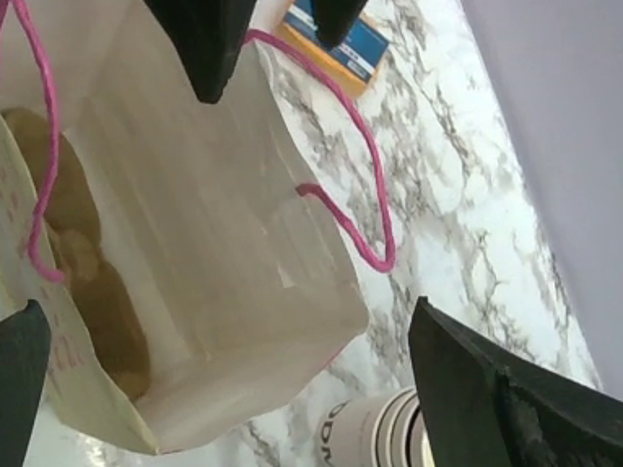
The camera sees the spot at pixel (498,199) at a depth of 70.2 cm.
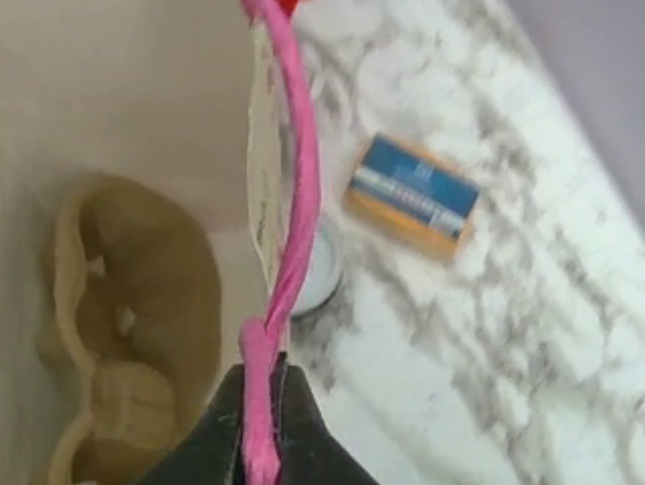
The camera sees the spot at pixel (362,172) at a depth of 66.5 cm.
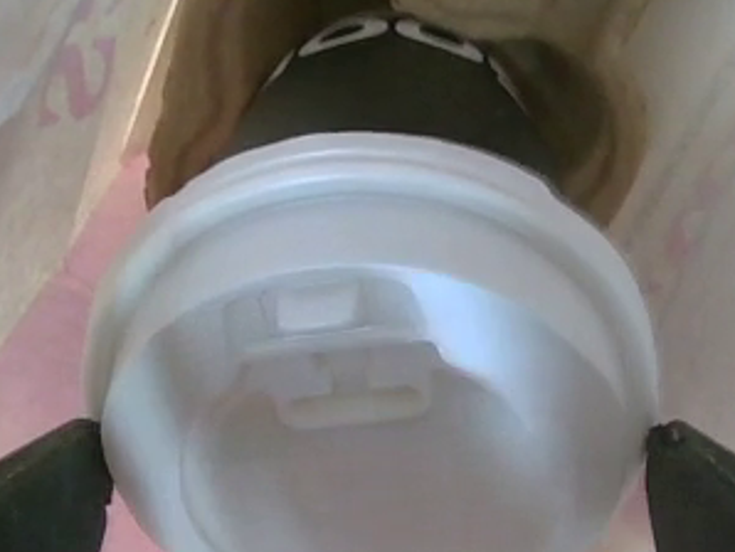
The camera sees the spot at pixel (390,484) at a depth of 14.6 cm.
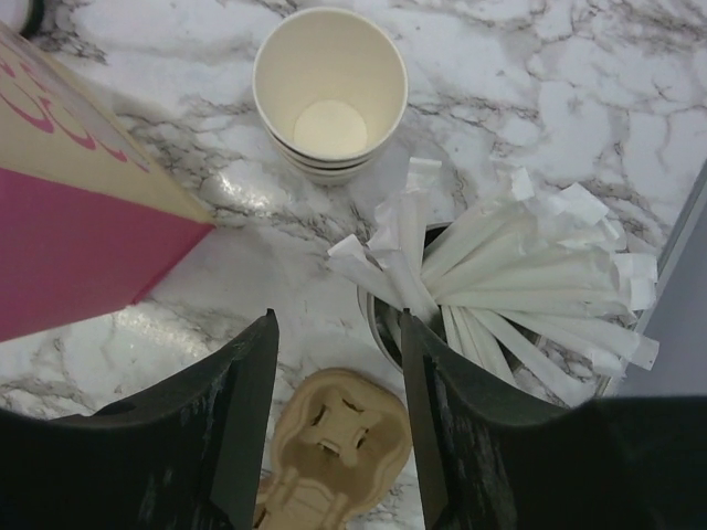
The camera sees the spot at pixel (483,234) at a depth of 24.0 cm.
